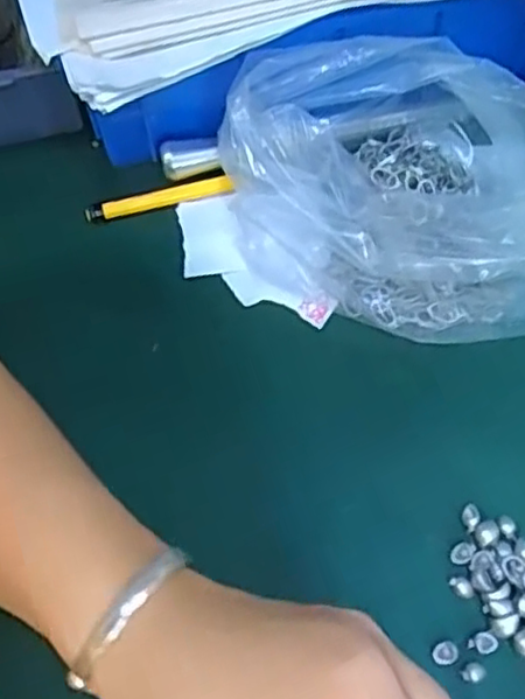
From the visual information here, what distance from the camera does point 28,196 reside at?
489 millimetres

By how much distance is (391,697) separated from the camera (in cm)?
21.6

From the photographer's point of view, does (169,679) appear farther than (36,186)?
No

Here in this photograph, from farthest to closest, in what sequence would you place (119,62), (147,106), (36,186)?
(36,186)
(147,106)
(119,62)

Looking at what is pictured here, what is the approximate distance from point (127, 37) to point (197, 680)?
262 mm

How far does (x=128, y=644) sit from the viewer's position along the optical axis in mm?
229

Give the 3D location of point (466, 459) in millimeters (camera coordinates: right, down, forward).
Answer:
(92, 49, 338)

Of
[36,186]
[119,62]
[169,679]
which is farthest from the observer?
[36,186]

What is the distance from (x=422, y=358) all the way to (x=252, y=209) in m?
0.113

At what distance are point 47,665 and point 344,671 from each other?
0.138 m

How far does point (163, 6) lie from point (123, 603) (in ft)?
0.821

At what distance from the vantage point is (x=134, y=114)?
1.368 ft

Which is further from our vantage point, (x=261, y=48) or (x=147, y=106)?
(x=147, y=106)

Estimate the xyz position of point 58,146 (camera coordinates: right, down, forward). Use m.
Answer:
(-0.122, -0.123, 0.451)

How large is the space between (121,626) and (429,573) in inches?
5.42

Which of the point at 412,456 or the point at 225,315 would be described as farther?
the point at 225,315

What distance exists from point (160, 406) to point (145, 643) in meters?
0.161

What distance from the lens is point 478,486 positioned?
330mm

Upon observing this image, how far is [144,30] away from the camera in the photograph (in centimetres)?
33.2

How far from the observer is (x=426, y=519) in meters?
0.324

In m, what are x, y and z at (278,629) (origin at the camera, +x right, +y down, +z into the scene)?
(0.005, 0.083, 0.229)

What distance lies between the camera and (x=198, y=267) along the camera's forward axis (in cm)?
39.3

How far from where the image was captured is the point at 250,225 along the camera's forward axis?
0.379 meters
